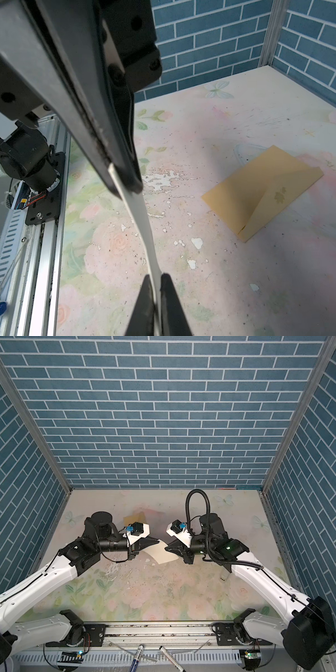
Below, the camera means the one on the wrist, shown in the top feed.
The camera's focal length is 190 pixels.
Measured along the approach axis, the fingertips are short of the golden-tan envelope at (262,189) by 263 mm.
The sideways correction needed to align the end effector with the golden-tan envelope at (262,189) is 219 mm to the right.
